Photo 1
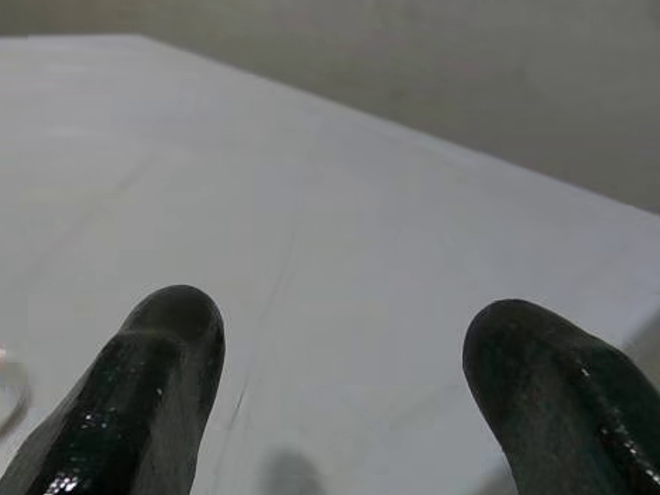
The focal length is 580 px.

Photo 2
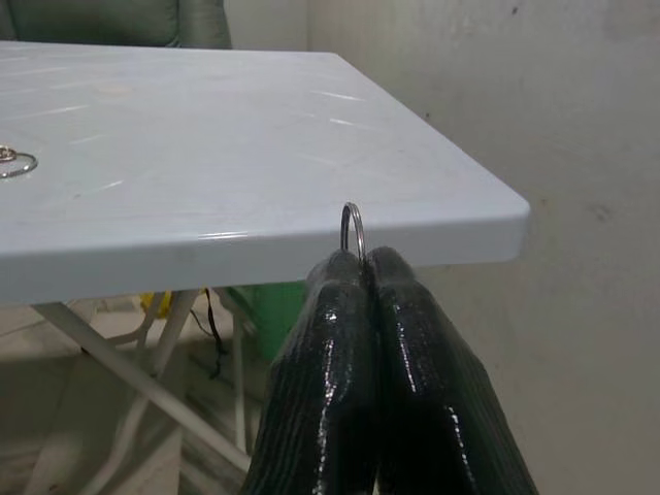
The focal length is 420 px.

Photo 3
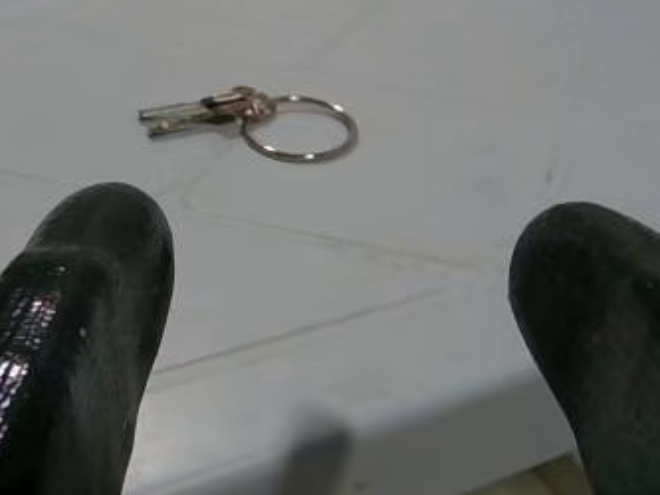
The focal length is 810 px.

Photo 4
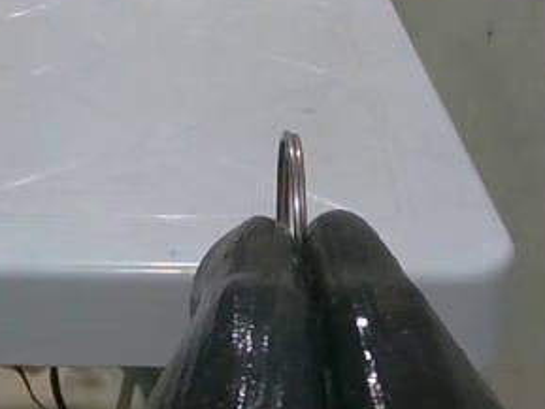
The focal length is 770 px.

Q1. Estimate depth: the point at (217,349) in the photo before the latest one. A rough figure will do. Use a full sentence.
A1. The z-distance from the camera to the point at (217,349) in the photo before the latest one is 20 cm.

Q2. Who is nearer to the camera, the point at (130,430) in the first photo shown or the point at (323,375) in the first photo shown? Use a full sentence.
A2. Looking at the point at (130,430) in the first photo shown and the point at (323,375) in the first photo shown, what sits nearer the lens is the point at (130,430) in the first photo shown.

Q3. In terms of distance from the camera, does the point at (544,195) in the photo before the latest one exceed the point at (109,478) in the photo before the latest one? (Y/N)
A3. Y.

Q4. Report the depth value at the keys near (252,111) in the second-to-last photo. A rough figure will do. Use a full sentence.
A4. The keys near (252,111) in the second-to-last photo lies at roughly 29 cm from the camera.

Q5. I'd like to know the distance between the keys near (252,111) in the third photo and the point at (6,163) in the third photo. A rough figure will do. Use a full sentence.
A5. The keys near (252,111) in the third photo and the point at (6,163) in the third photo sit about 9 cm from each other.

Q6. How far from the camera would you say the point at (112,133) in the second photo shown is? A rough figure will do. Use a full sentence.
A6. Seen from the camera, the point at (112,133) in the second photo shown lies at a depth of 42 cm.

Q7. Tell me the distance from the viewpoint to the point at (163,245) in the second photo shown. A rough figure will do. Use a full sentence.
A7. The distance from the camera to the point at (163,245) in the second photo shown is 27 cm.

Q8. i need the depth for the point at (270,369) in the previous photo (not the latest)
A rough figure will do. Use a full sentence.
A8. From where the picture was taken, the point at (270,369) in the previous photo (not the latest) is about 20 cm away.

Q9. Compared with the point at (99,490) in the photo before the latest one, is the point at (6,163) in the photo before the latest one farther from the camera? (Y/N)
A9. Y.

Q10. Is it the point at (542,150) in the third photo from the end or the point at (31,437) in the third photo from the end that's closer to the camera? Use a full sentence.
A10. Between the point at (542,150) in the third photo from the end and the point at (31,437) in the third photo from the end, the one closer to the camera is the point at (542,150) in the third photo from the end.

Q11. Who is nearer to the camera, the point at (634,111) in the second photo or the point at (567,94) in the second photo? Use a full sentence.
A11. Of the point at (634,111) in the second photo and the point at (567,94) in the second photo, nearest the camera position is the point at (634,111) in the second photo.

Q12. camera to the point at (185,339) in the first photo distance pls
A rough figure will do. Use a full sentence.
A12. The z-distance from the camera to the point at (185,339) in the first photo is 8 cm.

